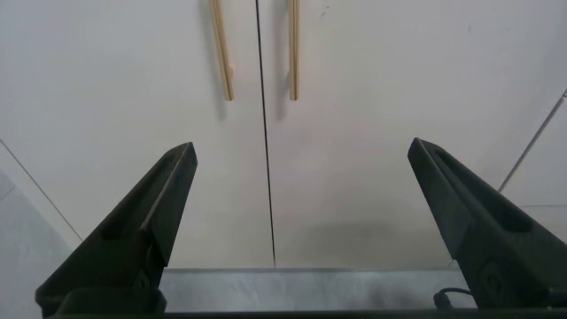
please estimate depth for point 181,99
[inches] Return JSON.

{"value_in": 13.2}

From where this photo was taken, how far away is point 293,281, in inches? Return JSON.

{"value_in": 26.7}

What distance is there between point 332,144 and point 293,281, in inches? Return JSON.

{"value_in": 16.8}

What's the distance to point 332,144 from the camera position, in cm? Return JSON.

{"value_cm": 38.5}

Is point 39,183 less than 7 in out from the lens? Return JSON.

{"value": false}

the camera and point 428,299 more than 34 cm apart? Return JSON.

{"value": true}

